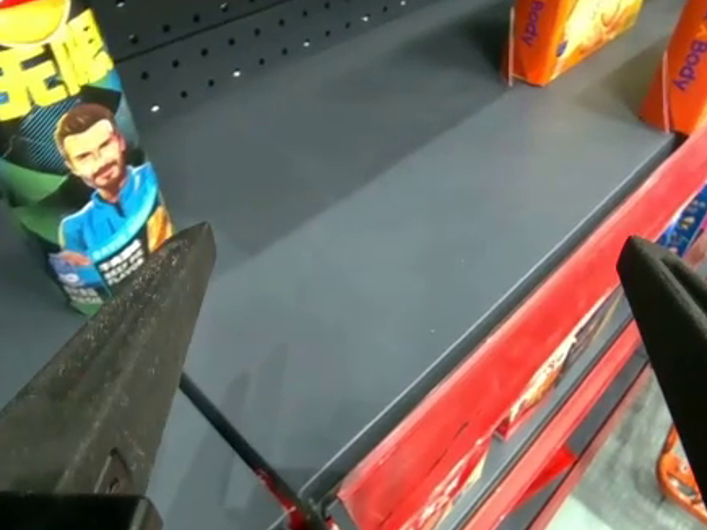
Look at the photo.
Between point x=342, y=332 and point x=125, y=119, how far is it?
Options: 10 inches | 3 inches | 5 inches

5 inches

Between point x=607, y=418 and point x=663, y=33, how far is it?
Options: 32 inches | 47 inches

32 inches

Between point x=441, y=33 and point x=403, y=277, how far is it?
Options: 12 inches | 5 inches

12 inches

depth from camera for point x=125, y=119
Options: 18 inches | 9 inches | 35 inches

9 inches

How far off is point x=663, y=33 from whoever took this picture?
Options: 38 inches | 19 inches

19 inches

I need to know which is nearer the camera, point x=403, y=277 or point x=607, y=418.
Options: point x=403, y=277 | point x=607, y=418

point x=403, y=277

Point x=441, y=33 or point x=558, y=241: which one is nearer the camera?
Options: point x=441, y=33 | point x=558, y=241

point x=558, y=241

